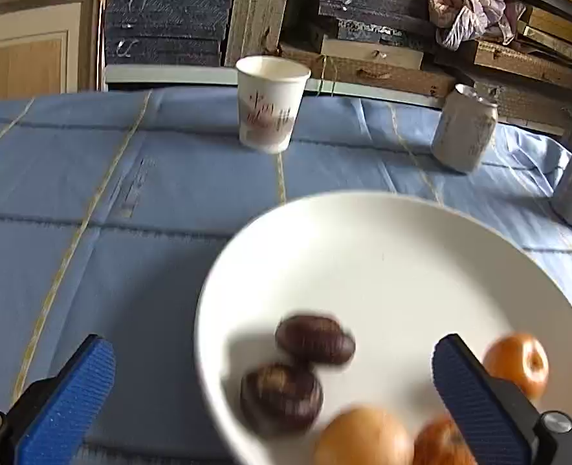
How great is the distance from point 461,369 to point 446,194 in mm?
329

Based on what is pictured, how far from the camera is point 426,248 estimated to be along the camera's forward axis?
0.972ft

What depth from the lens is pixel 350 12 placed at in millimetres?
1083

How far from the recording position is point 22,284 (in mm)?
223

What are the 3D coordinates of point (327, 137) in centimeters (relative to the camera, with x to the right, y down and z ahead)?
(4.8, -10.8, 44.1)

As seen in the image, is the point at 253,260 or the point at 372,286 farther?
the point at 372,286

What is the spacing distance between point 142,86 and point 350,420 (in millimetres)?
1269

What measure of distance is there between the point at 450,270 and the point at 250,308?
6.32 inches

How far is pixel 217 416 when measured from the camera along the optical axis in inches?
5.93

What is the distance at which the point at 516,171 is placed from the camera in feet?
1.542

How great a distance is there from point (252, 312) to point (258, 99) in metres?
0.216

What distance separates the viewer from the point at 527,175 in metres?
0.464

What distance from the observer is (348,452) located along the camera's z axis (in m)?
0.146

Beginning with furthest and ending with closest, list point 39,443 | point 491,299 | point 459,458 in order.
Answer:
point 491,299 → point 459,458 → point 39,443

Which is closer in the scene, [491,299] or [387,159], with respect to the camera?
[491,299]

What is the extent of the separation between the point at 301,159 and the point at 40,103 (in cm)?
34.0

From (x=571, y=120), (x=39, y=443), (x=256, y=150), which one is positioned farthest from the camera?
(x=571, y=120)

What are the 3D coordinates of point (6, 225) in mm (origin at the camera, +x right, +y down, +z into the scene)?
(-222, -5, 260)

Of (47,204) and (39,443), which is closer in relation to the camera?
(39,443)

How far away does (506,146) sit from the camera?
1.685ft

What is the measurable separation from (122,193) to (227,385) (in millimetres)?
207

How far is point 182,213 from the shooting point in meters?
0.307

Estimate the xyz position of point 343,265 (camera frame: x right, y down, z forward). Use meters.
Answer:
(0.040, 0.023, 0.275)
